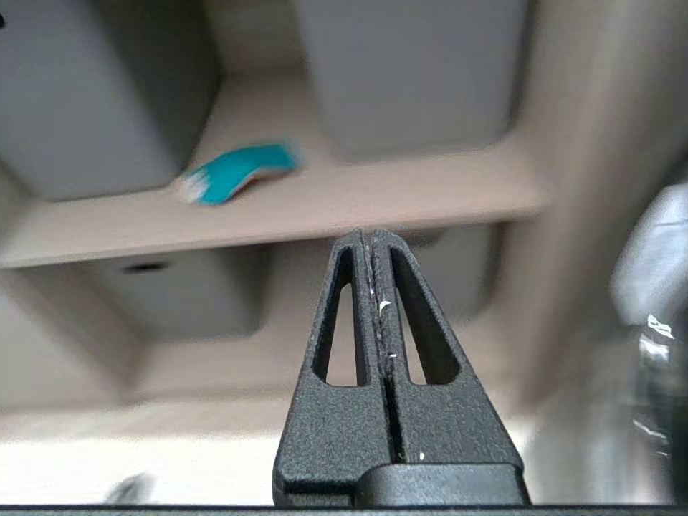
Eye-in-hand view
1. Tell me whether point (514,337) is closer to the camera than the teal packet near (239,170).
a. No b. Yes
a
